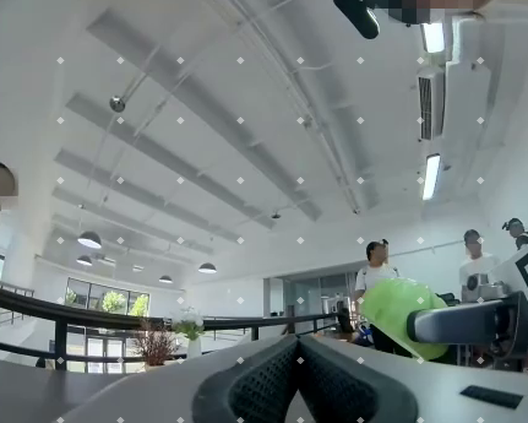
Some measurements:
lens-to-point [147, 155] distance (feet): 11
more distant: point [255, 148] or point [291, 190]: point [291, 190]
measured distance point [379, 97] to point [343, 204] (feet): 9
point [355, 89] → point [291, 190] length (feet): 8
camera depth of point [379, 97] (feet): 7
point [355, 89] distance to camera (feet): 7
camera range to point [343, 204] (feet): 14
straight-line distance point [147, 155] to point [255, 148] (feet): 7
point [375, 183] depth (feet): 11
